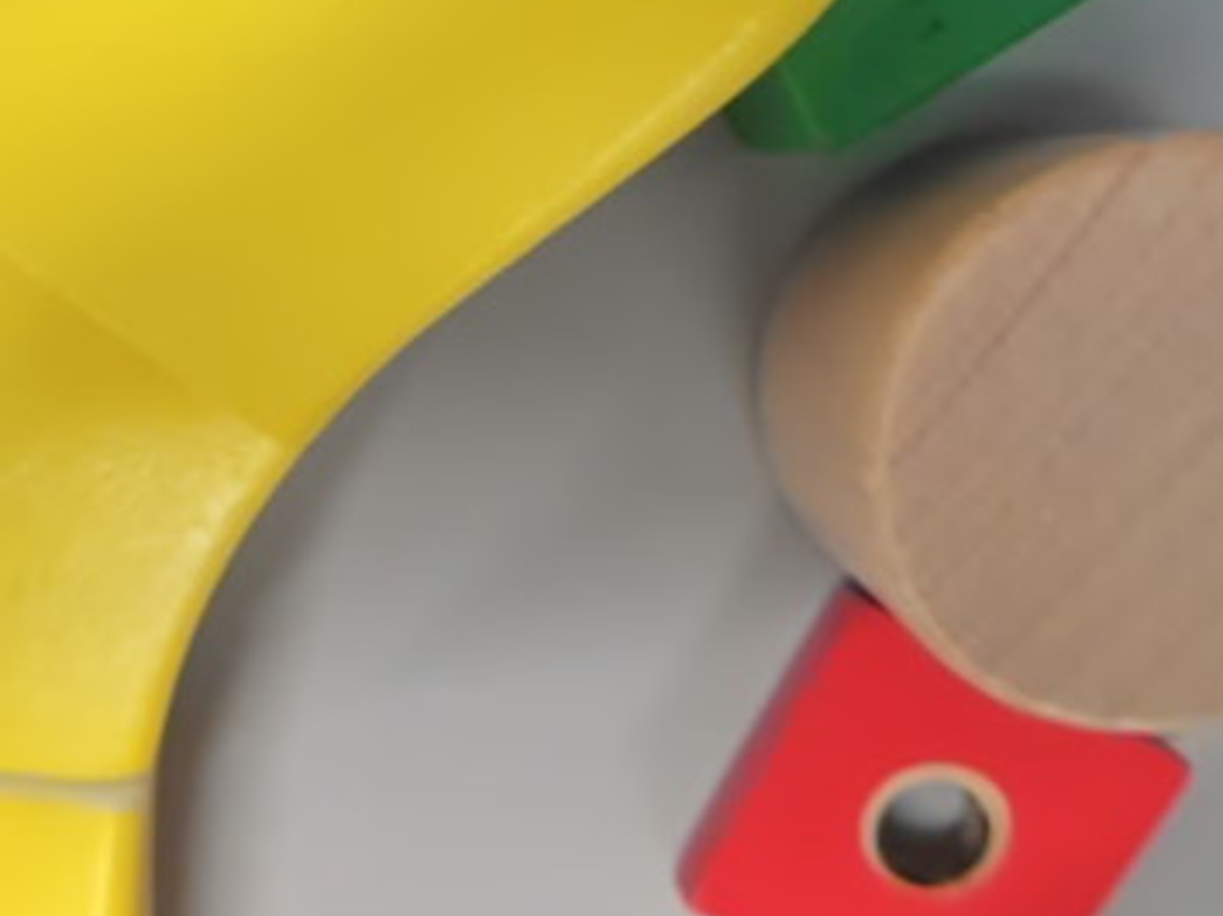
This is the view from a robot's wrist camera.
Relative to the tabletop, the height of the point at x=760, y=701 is 0.0 cm.
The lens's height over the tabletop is 16.3 cm.
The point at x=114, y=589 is 3.6 cm above the tabletop.
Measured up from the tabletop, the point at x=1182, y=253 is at 4.3 cm.
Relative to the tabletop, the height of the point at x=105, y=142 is 5.1 cm.
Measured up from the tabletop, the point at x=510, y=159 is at 5.0 cm.
